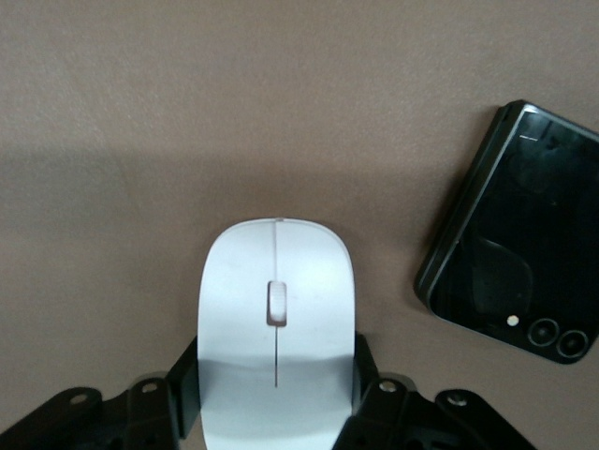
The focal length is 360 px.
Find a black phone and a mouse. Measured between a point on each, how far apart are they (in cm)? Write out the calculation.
Black phone: at (508, 272), depth ≈ 13.2 cm
Mouse: at (277, 307), depth ≈ 13.0 cm
Offset across the image ≈ 8.6 cm
Depth offset = 13.2 − 13.0 = 0.2 cm
Total distance = √(offset across the image² + depth offset²) = √(8.6² + 0.2²) = 8.6 cm
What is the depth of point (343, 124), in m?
0.135
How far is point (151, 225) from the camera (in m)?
0.140
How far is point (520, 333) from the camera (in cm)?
13.8
